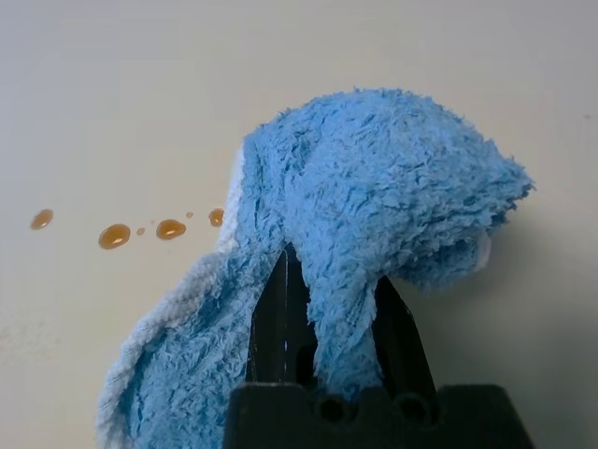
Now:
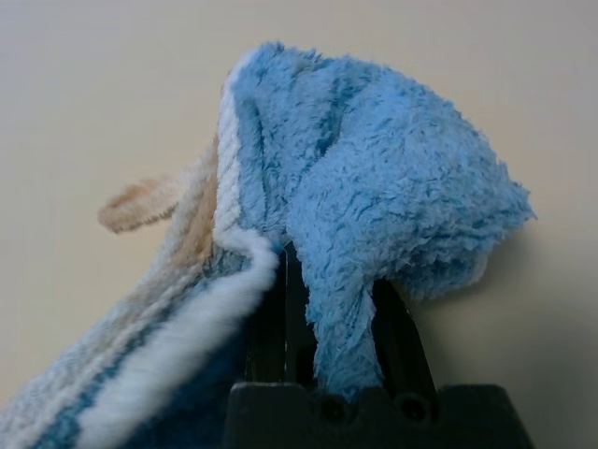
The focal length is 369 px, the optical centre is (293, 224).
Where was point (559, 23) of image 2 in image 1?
[304, 69]
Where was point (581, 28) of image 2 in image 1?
[315, 69]
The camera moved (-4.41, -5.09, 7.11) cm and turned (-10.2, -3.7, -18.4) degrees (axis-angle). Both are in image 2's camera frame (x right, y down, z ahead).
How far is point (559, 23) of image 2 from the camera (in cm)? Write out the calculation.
Match in image 1: (304, 69)
Lens distortion: small
Without the rotation = (304, 69) rotated by (10.2, 3.7, 18.4) degrees = (395, 1)
Parallax in x = 395 - 559 = -164 px
Pixels from centre = 395 - 293 = 102 px
Depth = (focal length * move right - pixels from centre * move ahead) / parallax = (369 * (-4.41) - 102 * 7.11) / (-164) = (-1627.29 - 725.22) / (-164) = -2352.51 / (-164) = 14.3 cm
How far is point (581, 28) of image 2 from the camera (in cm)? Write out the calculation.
Match in image 1: (315, 69)
Lens distortion: small
Without the rotation = (315, 69) rotated by (10.2, 3.7, 18.4) degrees = (406, 5)
Parallax in x = 406 - 581 = -175 px
Pixels from centre = 406 - 293 = 113 px
Depth = (focal length * move right - pixels from centre * move ahead) / parallax = (369 * (-4.41) - 113 * 7.11) / (-175) = (-1627.29 - 803.43) / (-175) = -2430.72 / (-175) = 13.9 cm
